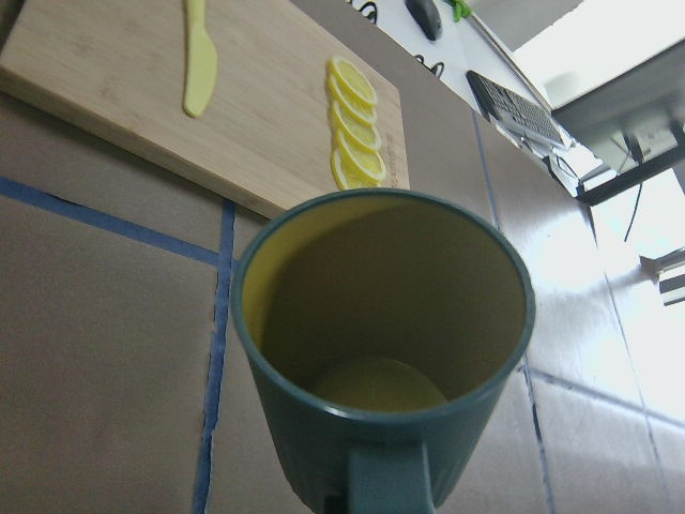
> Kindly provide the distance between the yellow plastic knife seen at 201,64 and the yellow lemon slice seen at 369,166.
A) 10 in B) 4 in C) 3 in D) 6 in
D
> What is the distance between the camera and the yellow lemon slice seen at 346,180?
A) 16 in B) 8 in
A
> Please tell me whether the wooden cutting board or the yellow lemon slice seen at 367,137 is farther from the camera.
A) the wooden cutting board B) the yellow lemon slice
B
